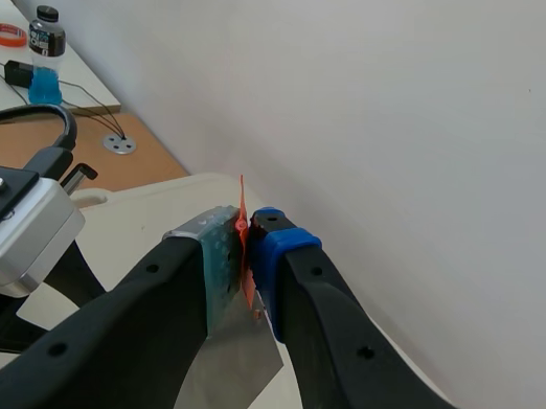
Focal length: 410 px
[request] Find the depth of the spot at pixel (130, 45). Report lengths in cm. Reply in plain English.
[reply] In this image, the depth of the spot at pixel (130, 45) is roughly 101.9 centimeters.
[request] please estimate depth for the spot at pixel (477, 282)
Report lengths in cm. Reply in plain English.
[reply] The range from the camera to the spot at pixel (477, 282) is 59.5 centimeters.
[request] Depth reading at the spot at pixel (156, 44) in cm? Reply in plain English.
[reply] Judging by eye, the spot at pixel (156, 44) is 95.1 centimeters from the camera.
[request] Compare the spot at pixel (9, 78) with the spot at pixel (290, 205): which one is closer to the camera? Reply in plain English.
[reply] Looking at the spot at pixel (9, 78) and the spot at pixel (290, 205), what sits nearer the lens is the spot at pixel (290, 205).
[request] Tell me how far into the scene the spot at pixel (294, 388) sits, measured from the camera. Report lengths in cm. Reply in plain English.
[reply] The estimated depth of the spot at pixel (294, 388) from the camera is 44.7 centimeters.
[request] Tell me the distance from the camera to the spot at pixel (250, 81). Report lengths in cm. Reply in plain English.
[reply] Along the camera's viewing axis, the spot at pixel (250, 81) is 79.0 centimeters out.
